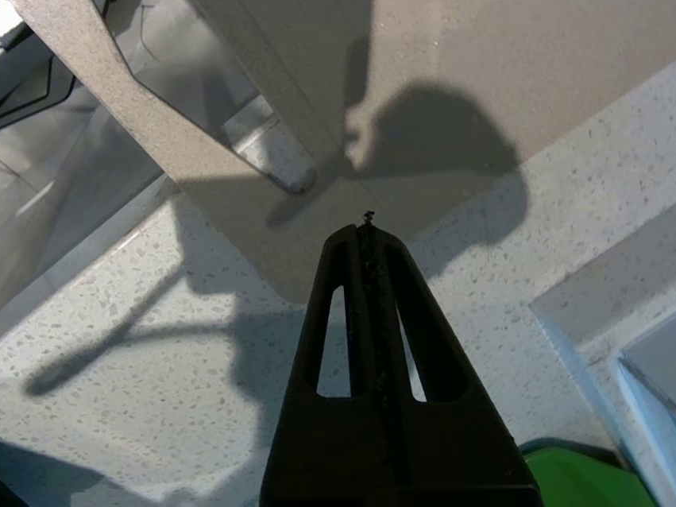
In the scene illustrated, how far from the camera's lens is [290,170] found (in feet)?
0.71

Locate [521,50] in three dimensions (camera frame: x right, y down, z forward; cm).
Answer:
(7.7, -8.5, 22.0)

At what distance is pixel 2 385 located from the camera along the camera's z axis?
0.24m

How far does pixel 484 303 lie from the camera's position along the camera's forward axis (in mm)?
294

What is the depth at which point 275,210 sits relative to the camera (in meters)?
0.22

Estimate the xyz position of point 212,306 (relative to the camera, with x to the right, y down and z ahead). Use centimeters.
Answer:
(-6.0, 2.5, 24.4)

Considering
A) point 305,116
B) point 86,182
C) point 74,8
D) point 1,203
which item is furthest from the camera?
point 1,203

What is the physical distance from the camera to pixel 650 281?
25.8cm

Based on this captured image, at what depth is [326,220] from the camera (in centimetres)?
23.5

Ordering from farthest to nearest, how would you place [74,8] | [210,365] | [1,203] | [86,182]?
[1,203] > [86,182] > [210,365] > [74,8]

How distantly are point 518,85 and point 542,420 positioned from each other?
0.24 meters

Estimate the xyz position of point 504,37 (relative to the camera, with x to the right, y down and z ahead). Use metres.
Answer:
(0.068, -0.089, 0.215)

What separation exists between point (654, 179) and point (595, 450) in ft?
0.74

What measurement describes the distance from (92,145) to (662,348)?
595mm

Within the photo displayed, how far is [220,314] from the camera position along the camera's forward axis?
0.25 metres

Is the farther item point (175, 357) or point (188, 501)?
point (188, 501)

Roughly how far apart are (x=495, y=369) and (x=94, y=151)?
48.0 centimetres

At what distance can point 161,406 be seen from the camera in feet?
0.89

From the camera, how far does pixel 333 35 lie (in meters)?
0.20

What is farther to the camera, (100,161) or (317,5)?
(100,161)

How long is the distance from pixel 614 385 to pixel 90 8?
305 mm

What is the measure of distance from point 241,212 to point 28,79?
661 millimetres
